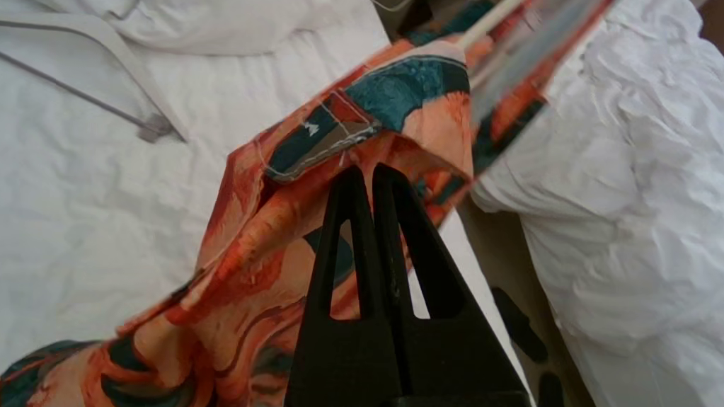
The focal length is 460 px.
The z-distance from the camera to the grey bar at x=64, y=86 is 29.3 in.
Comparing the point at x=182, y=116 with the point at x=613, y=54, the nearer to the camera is the point at x=182, y=116.
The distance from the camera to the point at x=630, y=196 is 43.6 in.
